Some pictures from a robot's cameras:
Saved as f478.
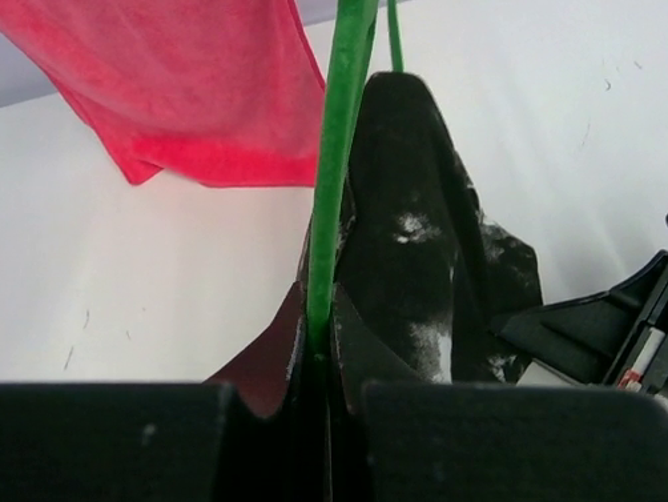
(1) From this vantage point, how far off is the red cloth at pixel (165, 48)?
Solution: 437 millimeters
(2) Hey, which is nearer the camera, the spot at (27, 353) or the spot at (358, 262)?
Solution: the spot at (358, 262)
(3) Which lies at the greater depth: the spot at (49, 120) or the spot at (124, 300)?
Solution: the spot at (49, 120)
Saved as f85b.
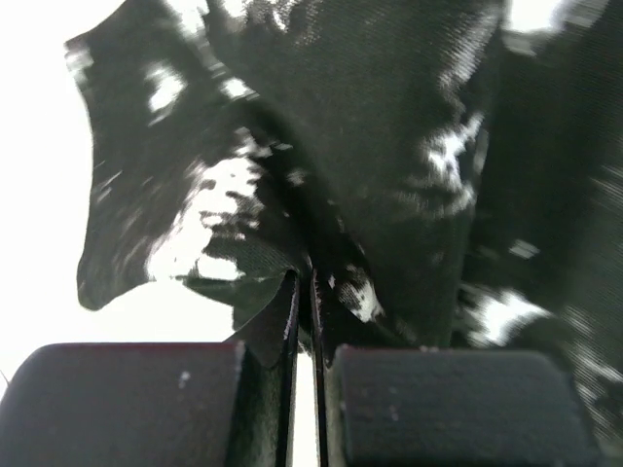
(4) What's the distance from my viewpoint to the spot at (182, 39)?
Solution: 183 millimeters
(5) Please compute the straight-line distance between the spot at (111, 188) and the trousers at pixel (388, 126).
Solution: 161 millimeters
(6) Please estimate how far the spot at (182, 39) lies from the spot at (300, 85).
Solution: 74 millimeters
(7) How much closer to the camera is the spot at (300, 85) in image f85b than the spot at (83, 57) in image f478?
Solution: 307 millimeters
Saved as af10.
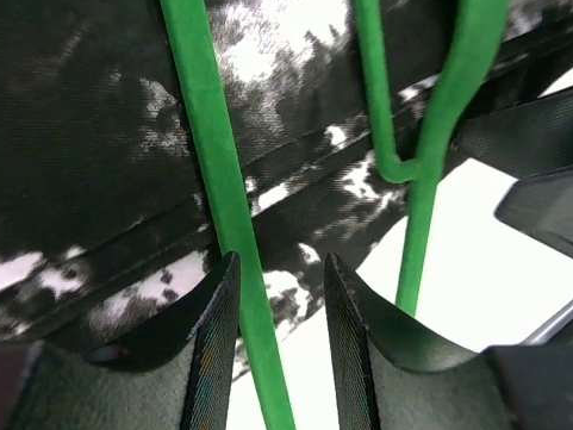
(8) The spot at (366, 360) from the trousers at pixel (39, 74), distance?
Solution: 113 millimeters
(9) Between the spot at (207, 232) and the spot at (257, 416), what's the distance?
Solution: 107 millimeters
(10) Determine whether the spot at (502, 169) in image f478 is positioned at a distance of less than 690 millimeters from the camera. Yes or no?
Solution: yes
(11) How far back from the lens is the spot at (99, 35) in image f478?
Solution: 433 millimeters
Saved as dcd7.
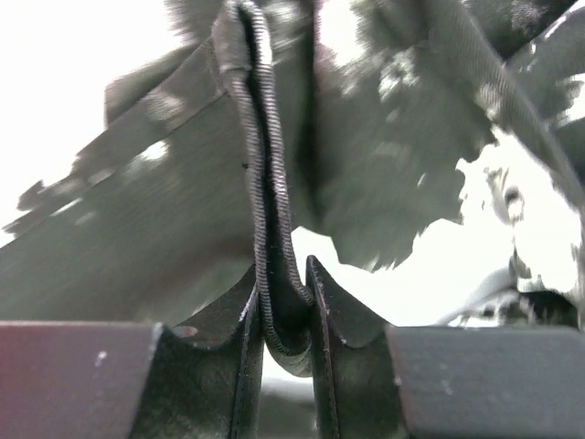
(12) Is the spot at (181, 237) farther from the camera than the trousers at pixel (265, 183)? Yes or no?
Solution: yes
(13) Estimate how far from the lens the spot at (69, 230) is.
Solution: 184 millimeters
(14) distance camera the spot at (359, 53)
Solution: 173 millimeters
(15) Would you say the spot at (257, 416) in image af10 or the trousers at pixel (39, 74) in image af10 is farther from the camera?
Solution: the spot at (257, 416) in image af10
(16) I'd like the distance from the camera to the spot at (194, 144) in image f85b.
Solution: 183 millimeters
